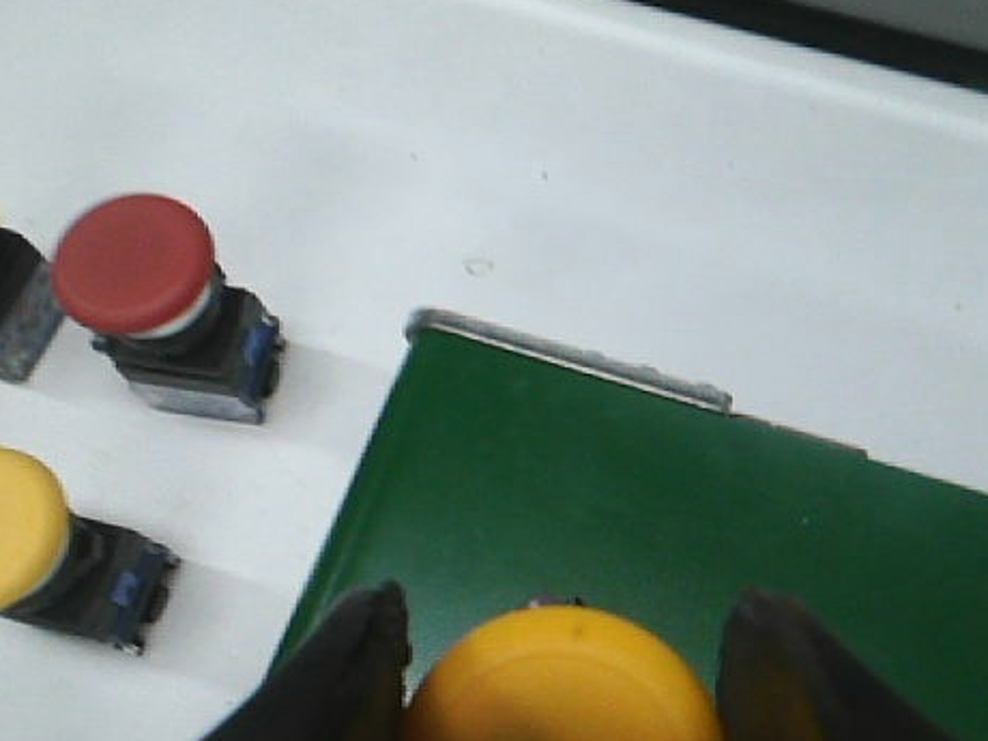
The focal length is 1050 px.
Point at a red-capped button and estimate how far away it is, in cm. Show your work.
Location: (138, 256)
Opposite edges: (133, 196), (133, 333)
Span in the image = 333 - 196 = 137 px
True span: about 3.3 cm
Depth = focal length * true span / span in the image = 1050 * 3.3 / 137 = 25.3 cm
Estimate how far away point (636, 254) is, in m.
0.34
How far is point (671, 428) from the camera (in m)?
0.26
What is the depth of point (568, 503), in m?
0.24
